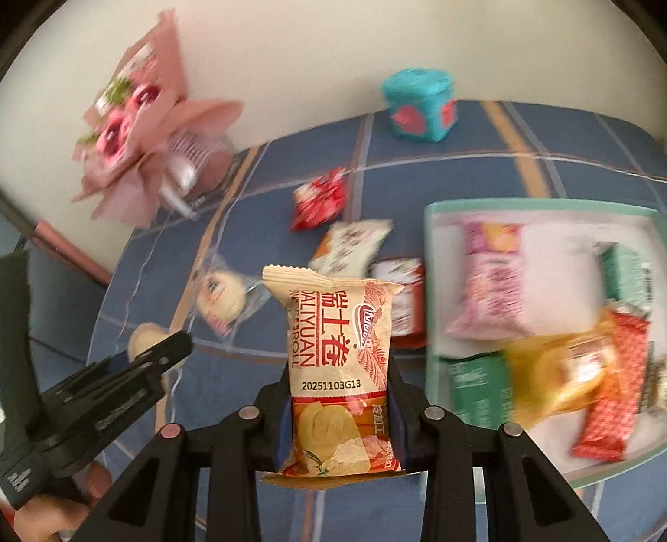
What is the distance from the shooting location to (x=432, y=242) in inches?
7.83

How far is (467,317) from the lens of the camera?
0.523 ft

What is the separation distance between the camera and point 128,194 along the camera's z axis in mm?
296

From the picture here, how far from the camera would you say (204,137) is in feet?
1.089

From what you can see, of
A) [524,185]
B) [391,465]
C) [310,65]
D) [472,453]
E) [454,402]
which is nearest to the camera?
[472,453]

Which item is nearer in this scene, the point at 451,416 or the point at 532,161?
the point at 451,416

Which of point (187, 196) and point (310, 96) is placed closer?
point (310, 96)

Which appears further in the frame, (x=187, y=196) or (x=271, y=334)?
(x=187, y=196)

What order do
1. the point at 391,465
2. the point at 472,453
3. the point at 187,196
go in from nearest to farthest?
the point at 472,453 → the point at 391,465 → the point at 187,196

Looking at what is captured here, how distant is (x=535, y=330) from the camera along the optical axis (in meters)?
0.157

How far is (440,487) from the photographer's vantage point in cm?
4.1

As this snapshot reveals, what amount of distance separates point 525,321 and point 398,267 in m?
0.106

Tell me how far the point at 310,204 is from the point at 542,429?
280mm

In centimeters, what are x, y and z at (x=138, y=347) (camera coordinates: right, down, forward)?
(-14.6, 5.4, 15.4)

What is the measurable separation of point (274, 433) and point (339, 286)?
0.192 ft

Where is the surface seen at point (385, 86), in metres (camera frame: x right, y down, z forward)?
(0.063, -0.230, 0.269)

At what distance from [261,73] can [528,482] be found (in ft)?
1.724

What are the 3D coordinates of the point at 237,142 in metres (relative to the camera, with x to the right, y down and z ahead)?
(-0.193, -0.264, 0.473)

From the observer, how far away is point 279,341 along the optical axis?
0.788ft

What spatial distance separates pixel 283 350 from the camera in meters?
0.234

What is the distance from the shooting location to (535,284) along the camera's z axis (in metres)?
0.174

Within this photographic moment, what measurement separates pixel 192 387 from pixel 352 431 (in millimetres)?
250

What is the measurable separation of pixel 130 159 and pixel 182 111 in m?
0.095
